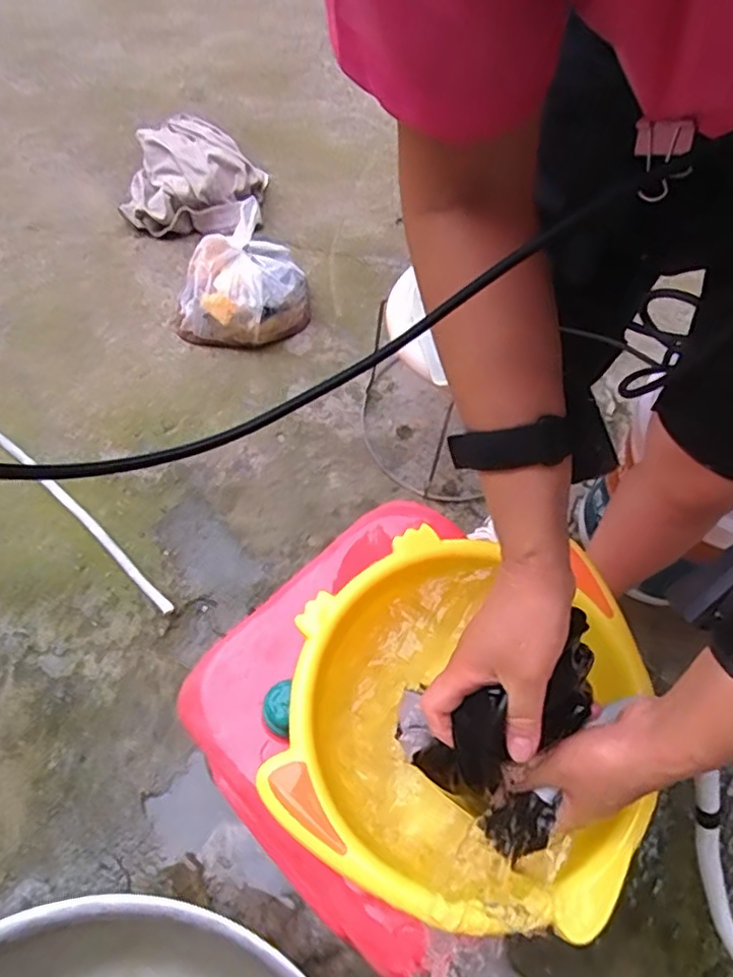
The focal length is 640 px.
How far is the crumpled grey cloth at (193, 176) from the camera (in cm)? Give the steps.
Edge pixels: (131, 179), (269, 178)
Physical size ≈ 30.9 cm
Apparent size = √((269 - 131)² + (179 - 178)²) = 138 px
Distance = focal length × physical size / apparent size = 640 × 30.9 / 138 = 143.3 cm
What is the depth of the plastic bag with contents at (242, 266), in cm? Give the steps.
Edge pixels: (252, 196), (252, 349)
Physical size ≈ 30.6 cm
Apparent size = 349 - 196 = 153 px
Distance = focal length × physical size / apparent size = 640 × 30.6 / 153 = 128.0 cm
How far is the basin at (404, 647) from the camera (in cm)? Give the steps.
Edge pixels: (455, 539), (455, 934)
Physical size ≈ 29.0 cm
Apparent size = 934 - 539 = 395 px
Distance = focal length × physical size / apparent size = 640 × 29.0 / 395 = 47.0 cm
